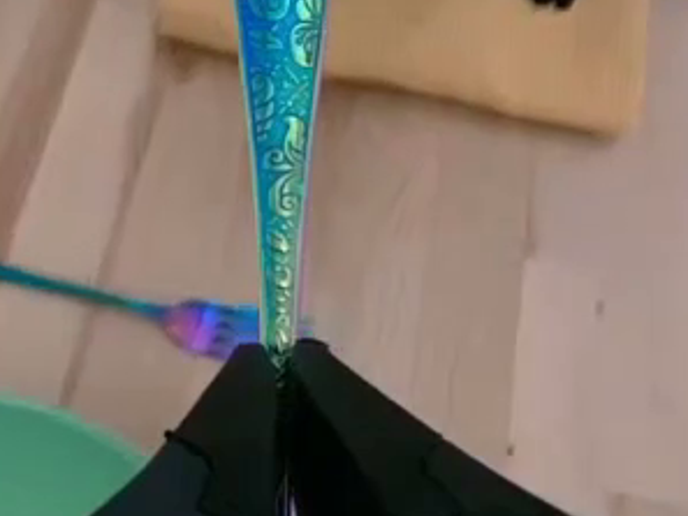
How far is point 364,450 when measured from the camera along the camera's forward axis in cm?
7.3

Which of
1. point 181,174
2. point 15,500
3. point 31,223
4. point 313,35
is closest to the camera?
point 313,35

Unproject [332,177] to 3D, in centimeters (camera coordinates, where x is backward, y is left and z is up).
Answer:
(-36.7, 0.7, 3.9)

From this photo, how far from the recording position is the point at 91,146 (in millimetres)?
341

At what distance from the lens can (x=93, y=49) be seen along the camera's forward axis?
0.358 m

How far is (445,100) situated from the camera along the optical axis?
398 millimetres

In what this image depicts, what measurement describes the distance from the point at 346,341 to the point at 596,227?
14.1 cm

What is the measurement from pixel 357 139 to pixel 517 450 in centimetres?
16.0

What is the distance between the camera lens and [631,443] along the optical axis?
0.360 m

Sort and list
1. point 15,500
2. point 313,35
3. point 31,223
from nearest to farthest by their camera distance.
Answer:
1. point 313,35
2. point 15,500
3. point 31,223

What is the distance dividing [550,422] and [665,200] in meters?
0.135

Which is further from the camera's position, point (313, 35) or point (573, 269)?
point (573, 269)

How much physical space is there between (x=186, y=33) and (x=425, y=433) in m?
0.320

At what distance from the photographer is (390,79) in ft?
1.250

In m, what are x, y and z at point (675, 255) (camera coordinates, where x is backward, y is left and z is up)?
(-0.399, -0.157, 0.001)

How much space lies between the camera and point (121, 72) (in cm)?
35.7

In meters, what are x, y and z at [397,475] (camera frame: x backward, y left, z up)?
(-0.069, -0.004, -0.019)

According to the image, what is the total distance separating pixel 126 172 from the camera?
0.341 meters

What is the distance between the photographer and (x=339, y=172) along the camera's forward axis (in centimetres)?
36.9

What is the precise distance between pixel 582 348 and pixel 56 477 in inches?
9.46

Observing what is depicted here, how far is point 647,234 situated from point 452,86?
119mm

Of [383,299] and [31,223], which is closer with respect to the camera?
[31,223]
